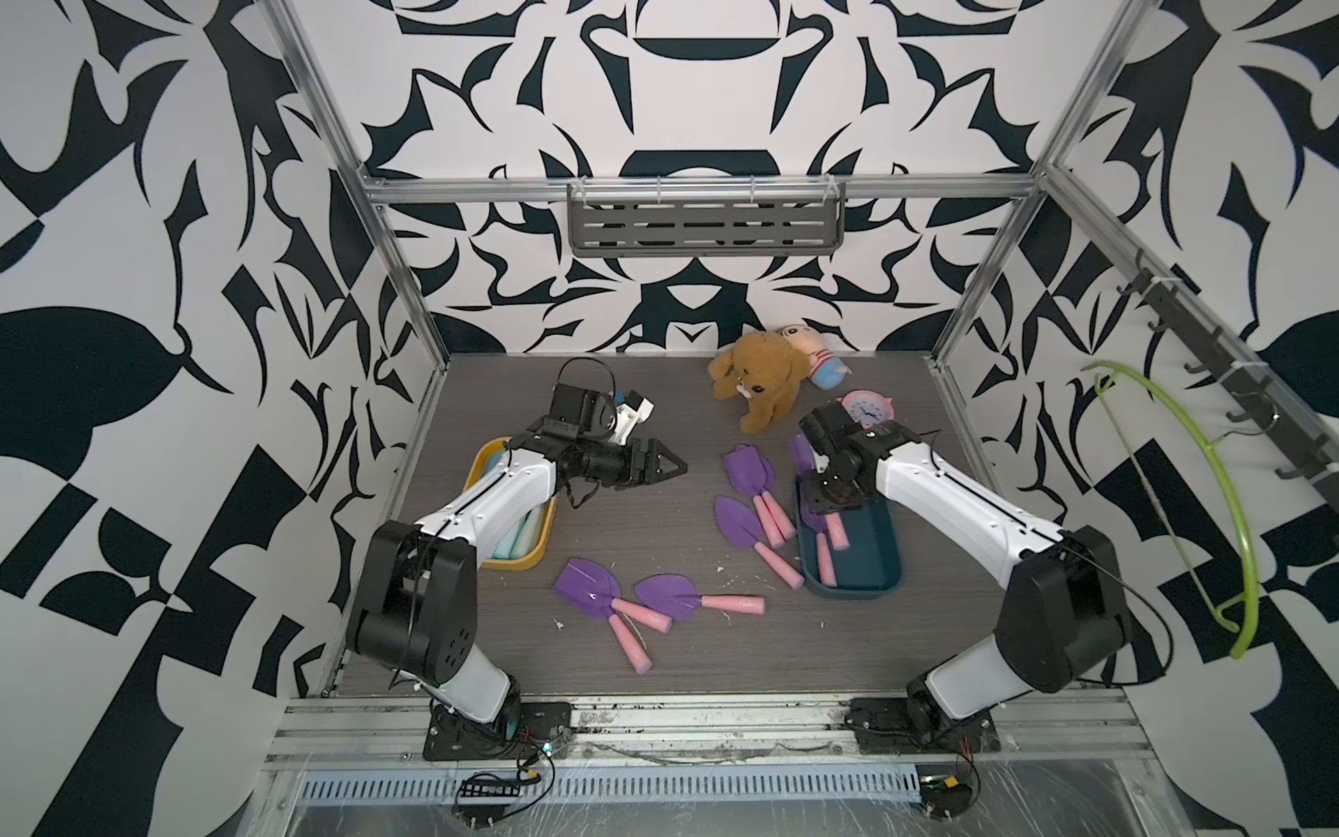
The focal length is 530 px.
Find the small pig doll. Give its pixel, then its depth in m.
(828, 371), 1.119 m
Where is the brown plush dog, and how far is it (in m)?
(765, 371), 0.970 m
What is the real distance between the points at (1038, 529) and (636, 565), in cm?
60.9
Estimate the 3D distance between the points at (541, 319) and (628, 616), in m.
0.672
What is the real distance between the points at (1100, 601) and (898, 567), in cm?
40.9
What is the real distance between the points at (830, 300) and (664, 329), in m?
0.378
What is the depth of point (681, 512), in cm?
97.9
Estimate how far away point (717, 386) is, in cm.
114.7
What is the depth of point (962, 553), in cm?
53.4
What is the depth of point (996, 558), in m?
0.484
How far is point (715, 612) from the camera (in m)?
0.867
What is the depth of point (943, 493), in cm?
53.8
